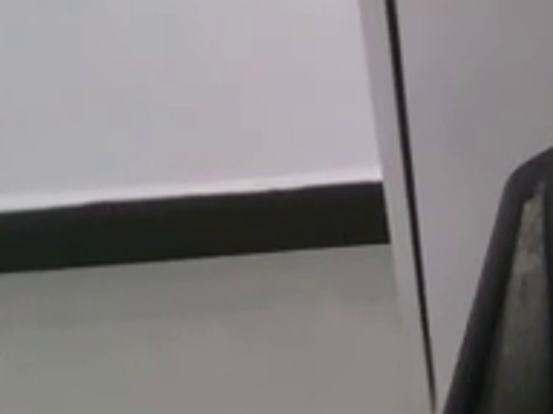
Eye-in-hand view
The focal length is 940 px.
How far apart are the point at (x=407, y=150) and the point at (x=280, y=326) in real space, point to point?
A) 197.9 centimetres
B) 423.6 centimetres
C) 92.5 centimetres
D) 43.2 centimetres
D) 43.2 centimetres
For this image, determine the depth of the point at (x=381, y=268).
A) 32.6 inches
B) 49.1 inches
A) 32.6 inches
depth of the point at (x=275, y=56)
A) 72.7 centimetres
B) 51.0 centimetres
A) 72.7 centimetres
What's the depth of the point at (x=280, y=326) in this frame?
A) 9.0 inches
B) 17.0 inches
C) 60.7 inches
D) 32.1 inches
D) 32.1 inches
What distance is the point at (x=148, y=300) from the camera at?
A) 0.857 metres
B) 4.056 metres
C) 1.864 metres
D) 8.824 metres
A) 0.857 metres
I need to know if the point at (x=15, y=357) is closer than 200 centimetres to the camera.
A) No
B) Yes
B) Yes
